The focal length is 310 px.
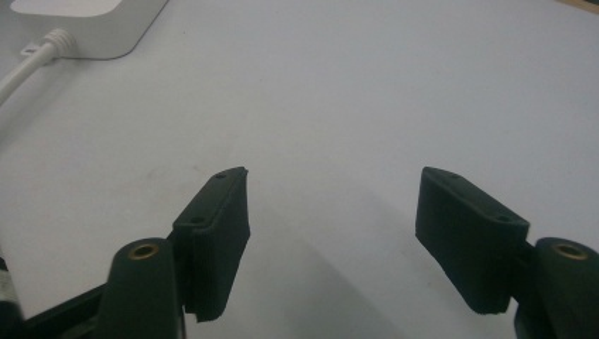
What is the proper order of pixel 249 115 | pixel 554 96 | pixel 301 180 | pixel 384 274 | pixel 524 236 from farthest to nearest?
pixel 554 96 > pixel 249 115 > pixel 301 180 > pixel 384 274 > pixel 524 236

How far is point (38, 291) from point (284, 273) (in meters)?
0.097

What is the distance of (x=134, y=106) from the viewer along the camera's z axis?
0.628 feet

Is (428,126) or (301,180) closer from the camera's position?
(301,180)

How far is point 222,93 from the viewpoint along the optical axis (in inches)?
8.03

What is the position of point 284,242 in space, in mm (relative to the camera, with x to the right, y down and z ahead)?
(-6, 33, 139)

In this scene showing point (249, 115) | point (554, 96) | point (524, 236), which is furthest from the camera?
point (554, 96)

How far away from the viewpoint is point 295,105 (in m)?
0.200

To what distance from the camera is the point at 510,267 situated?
2.73 inches

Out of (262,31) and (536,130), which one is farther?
(262,31)

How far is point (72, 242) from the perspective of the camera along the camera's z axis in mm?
133

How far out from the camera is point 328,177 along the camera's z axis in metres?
0.164

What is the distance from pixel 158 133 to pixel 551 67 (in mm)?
302

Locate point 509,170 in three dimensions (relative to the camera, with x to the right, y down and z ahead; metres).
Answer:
(0.120, 0.001, 0.174)

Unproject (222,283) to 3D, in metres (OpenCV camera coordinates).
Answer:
(-0.018, 0.027, 0.071)

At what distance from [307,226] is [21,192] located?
5.47 inches

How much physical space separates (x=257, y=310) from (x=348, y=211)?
0.061 m

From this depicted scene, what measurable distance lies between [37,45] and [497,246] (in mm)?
293

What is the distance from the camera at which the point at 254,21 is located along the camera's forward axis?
27.1 centimetres

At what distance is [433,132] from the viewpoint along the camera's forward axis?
0.626 ft

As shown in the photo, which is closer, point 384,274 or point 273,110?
point 384,274

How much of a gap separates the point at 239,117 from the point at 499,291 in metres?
0.157

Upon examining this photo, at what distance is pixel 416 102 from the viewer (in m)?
0.209
